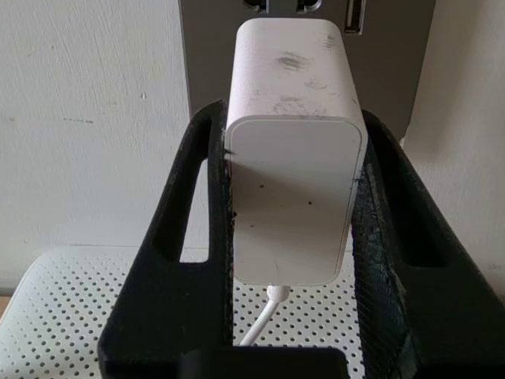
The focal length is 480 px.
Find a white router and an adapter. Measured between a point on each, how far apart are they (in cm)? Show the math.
White router: pixel (66, 311), depth ≈ 21.1 cm
Adapter: pixel (291, 90), depth ≈ 10.7 cm
Gap across the image ≈ 12.4 cm
Depth gap = 21.1 − 10.7 = 10.4 cm
Total distance = √(gap across the image² + depth gap²) = √(12.4² + 10.4²) = 16.2 cm
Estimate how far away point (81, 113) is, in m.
0.195
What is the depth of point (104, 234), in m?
0.239
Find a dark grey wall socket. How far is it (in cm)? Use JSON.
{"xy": [377, 30], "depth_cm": 15.7}
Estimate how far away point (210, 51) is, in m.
0.164
